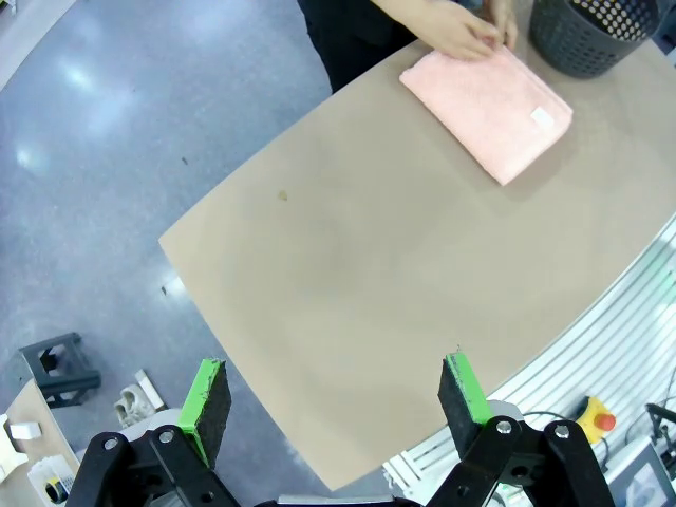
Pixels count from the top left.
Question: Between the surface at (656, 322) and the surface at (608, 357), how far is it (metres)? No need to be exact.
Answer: Just about 0.16 metres.

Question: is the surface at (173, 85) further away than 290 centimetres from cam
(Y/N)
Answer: N

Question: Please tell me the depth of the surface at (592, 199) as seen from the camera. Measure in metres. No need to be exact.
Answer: About 0.60 metres from the camera.

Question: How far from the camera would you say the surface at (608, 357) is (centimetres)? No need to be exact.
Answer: It's 70 centimetres away.

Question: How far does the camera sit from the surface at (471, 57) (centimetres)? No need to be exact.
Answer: The depth is 56 centimetres.

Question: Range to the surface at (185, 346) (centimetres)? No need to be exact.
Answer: Roughly 165 centimetres.

